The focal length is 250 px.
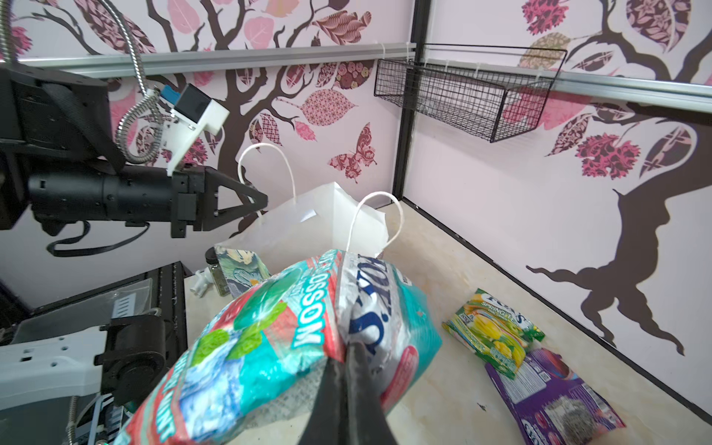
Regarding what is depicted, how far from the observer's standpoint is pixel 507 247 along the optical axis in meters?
0.66

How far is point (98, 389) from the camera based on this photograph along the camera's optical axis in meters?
0.32

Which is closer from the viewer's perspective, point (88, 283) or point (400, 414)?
point (400, 414)

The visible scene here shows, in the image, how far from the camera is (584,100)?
464 mm

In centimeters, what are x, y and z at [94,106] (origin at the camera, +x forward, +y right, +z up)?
(21.8, -22.0, 8.5)

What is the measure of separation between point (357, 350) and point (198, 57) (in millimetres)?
576

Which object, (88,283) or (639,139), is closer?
(639,139)

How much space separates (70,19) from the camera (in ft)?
1.30

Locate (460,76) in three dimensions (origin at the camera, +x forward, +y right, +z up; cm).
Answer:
(60.7, 28.1, 30.6)

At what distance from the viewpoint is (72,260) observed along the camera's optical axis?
1.794 feet

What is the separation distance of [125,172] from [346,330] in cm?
28.7

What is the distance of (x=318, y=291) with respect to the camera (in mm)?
103

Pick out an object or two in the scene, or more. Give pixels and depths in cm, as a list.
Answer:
- paper bag (308, 227): 42.5 cm
- teal packet (269, 339): 9.3 cm
- purple packet (554, 401): 38.8 cm
- green-yellow packet (493, 330): 47.1 cm

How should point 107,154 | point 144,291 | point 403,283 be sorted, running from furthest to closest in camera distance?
1. point 144,291
2. point 107,154
3. point 403,283

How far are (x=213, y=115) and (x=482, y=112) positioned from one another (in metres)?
0.61

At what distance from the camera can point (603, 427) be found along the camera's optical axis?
37.2 cm

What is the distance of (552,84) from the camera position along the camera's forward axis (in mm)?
468

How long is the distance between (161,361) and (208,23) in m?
0.55
